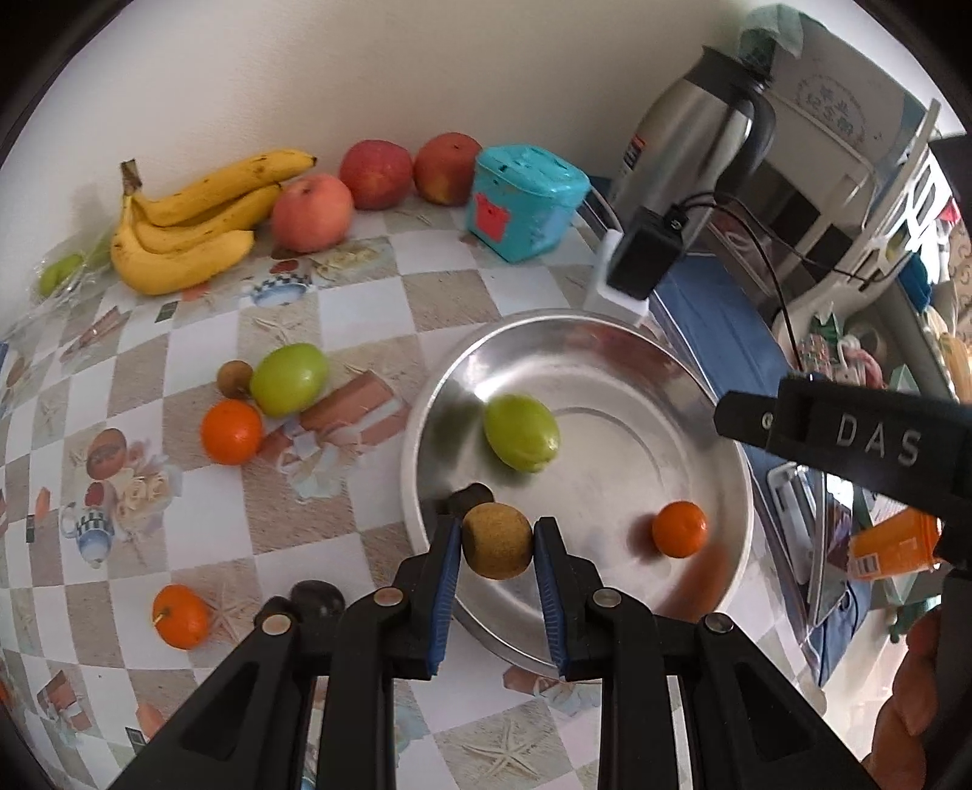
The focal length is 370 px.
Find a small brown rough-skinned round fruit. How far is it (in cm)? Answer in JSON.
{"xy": [497, 536], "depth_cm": 11.0}
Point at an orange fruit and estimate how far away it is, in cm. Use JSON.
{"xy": [231, 431], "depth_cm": 16.7}
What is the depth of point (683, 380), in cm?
25.1
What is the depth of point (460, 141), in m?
0.285
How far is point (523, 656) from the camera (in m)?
0.150
